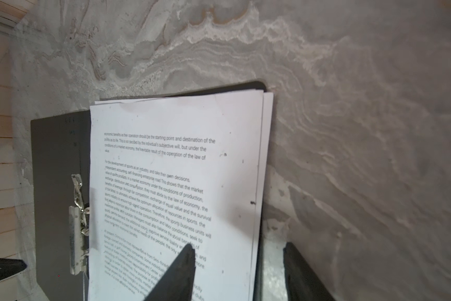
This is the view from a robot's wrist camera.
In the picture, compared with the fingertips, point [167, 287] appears lower.
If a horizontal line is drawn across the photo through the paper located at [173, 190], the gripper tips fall below it.
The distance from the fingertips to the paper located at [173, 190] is 0.071 m.
